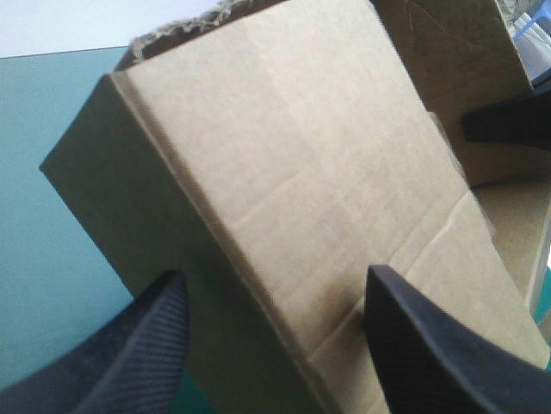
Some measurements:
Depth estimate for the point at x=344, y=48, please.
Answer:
~16.4 centimetres
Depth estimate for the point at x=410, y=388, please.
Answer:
~8.7 centimetres
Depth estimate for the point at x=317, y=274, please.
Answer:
~12.2 centimetres
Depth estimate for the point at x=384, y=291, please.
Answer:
~10.1 centimetres
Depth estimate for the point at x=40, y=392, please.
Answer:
~6.5 centimetres
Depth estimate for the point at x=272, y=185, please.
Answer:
~12.0 centimetres
